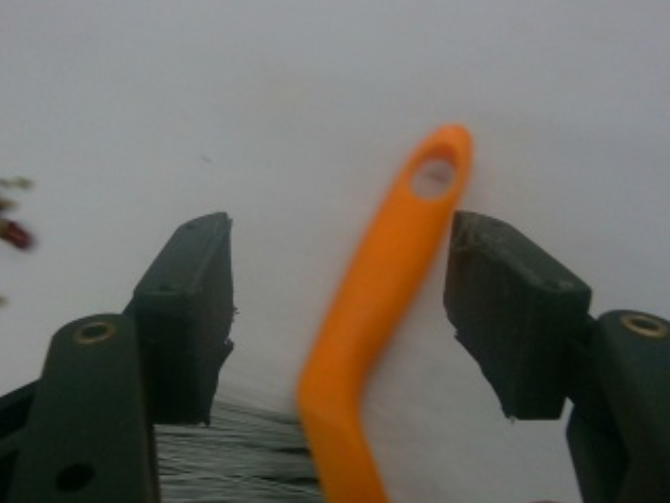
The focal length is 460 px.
Measure how far the point at (501,145) and the handle near (378,306) are from each other. Measure in cm. Reply in plain English.
=> Straight-line distance, the point at (501,145) to the handle near (378,306): 9.1 cm.
The point at (340,470) is how far from the point at (601,359)? Measure in cm. Use a full sentence.
=> Measured point to point, the point at (601,359) and the point at (340,470) are 8.6 cm apart.
From the camera, how far is the point at (83,438)? Measure in cm. Use a full sentence.
=> The depth at the point at (83,438) is 5.0 cm.
What's the range from the camera to the point at (340,470)? Measure in cm. Use a full sentence.
=> The point at (340,470) sits 13.2 cm from the camera.
Which one's further back, the handle near (378,306) or the point at (630,143)? Use a full sentence.
=> Between the handle near (378,306) and the point at (630,143), the object deeper in the scene is the point at (630,143).
